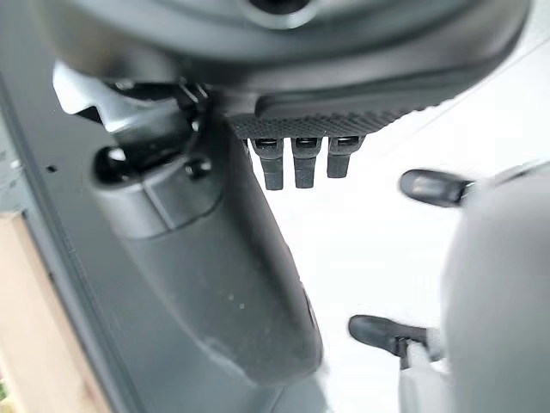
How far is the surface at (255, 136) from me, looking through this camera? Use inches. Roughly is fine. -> 3 inches, roughly.
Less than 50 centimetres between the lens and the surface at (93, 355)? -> yes
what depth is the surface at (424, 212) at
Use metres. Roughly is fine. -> Looks like 0.51 metres.
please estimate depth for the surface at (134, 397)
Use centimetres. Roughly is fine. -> The surface at (134, 397) sits about 30 centimetres away.
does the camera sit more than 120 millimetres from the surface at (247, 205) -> no
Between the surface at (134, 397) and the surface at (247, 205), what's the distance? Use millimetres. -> ~351 millimetres
